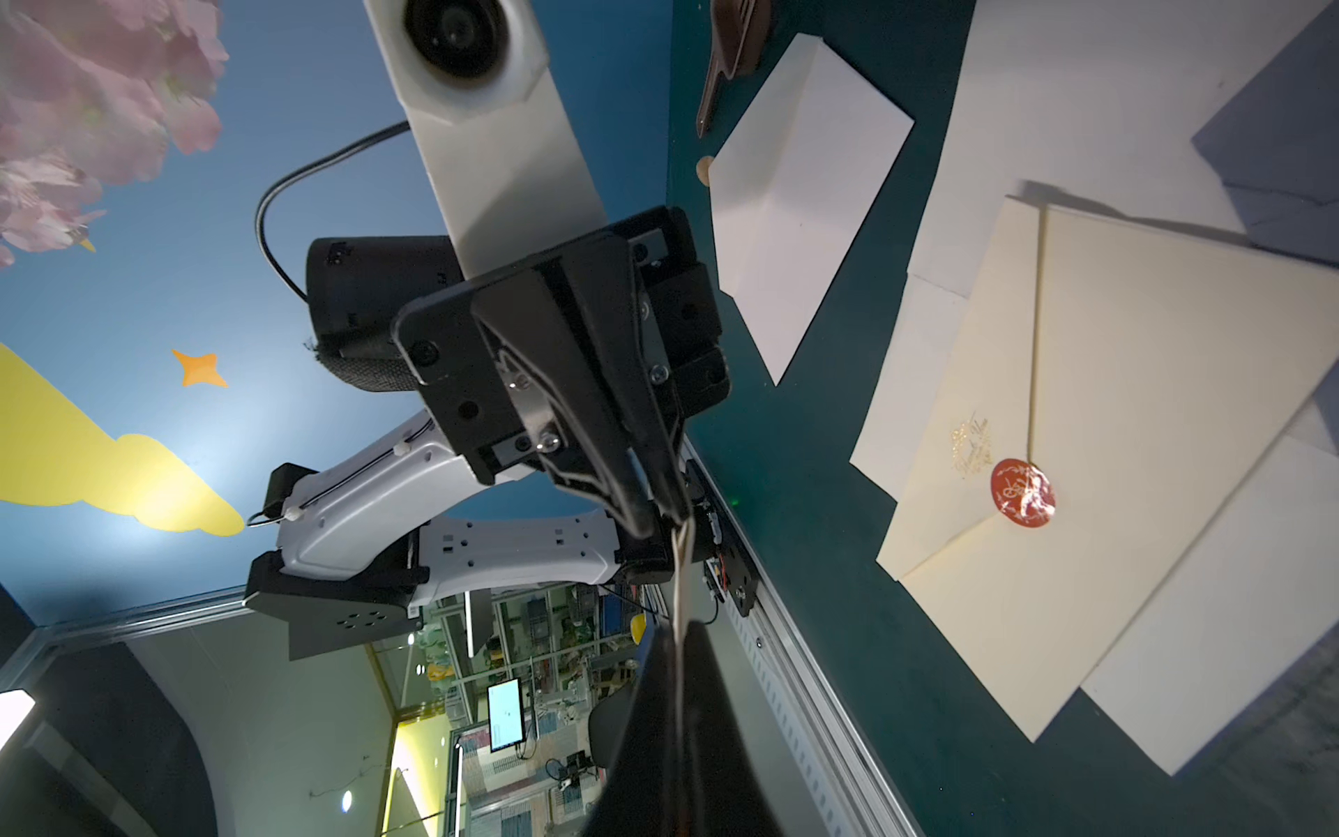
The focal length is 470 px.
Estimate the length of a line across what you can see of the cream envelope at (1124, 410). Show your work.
Physical size ≈ 21.8 cm
Edges: (1015, 721), (1186, 236)
Apparent size = √((1186 − 1015)² + (721 − 236)²) = 514 px
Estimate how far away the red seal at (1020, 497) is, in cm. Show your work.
Physical size ≈ 2.7 cm
Edges: (1010, 519), (1036, 467)
Apparent size = √((1036 − 1010)² + (519 − 467)²) = 58 px
Depth = focal length × physical size / apparent size = 470 × 2.7 / 58 = 21.9 cm
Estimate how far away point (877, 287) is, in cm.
29.5
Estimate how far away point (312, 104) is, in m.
0.535
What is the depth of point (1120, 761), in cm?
19.5
